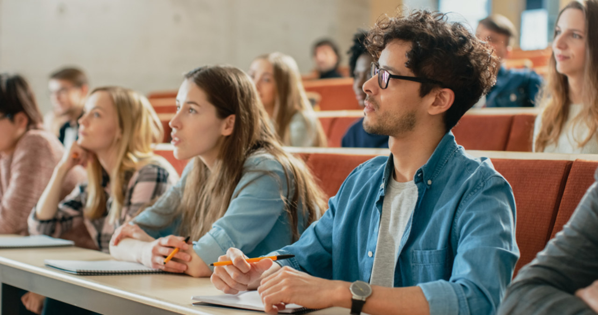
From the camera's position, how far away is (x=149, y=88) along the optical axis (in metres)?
6.46

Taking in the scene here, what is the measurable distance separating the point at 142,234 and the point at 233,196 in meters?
0.30

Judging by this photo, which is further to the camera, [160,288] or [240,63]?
[240,63]

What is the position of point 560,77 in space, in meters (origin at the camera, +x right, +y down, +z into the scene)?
(0.98, -0.30, 2.23)

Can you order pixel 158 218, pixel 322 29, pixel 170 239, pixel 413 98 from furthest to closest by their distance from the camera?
1. pixel 322 29
2. pixel 158 218
3. pixel 170 239
4. pixel 413 98

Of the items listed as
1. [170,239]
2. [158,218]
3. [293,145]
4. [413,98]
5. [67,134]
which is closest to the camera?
[413,98]

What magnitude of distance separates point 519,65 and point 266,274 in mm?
3701

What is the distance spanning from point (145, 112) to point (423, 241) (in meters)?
1.45

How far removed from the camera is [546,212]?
1393 mm

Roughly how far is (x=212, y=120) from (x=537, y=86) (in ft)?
7.23

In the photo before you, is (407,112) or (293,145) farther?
(293,145)

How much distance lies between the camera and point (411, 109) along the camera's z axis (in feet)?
4.05

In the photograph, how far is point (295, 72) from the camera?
3219 millimetres

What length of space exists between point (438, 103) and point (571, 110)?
3.82ft

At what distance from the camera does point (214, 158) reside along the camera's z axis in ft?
6.06

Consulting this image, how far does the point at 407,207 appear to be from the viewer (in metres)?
1.23

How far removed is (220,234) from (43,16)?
484 centimetres

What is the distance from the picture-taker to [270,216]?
5.36 ft

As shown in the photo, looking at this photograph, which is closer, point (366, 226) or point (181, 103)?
point (366, 226)

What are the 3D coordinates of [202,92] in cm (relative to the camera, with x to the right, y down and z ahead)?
(-29, -19, 177)

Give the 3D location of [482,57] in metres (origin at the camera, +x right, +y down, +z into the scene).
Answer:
(0.38, -0.21, 1.24)

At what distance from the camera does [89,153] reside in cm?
230

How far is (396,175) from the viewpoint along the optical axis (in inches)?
50.8
